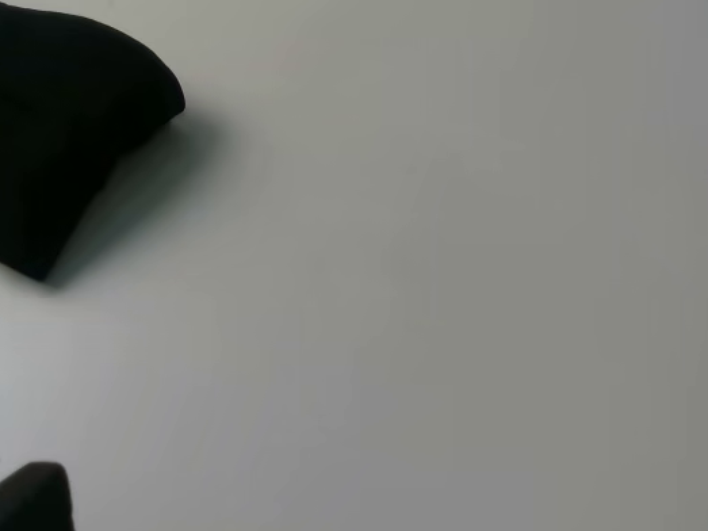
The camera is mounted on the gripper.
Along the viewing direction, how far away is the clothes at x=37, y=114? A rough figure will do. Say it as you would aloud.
Four hundred sixty-five millimetres
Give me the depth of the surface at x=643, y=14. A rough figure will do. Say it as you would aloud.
Five hundred twenty-nine millimetres
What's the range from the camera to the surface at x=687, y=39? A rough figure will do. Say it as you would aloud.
Five hundred eighteen millimetres
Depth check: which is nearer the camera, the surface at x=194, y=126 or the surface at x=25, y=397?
The surface at x=25, y=397
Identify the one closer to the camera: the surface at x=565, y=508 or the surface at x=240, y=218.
The surface at x=565, y=508
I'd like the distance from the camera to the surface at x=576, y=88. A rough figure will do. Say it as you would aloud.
Four hundred ninety-nine millimetres
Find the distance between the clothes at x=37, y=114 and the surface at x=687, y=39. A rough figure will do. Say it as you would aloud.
Three hundred ninety millimetres
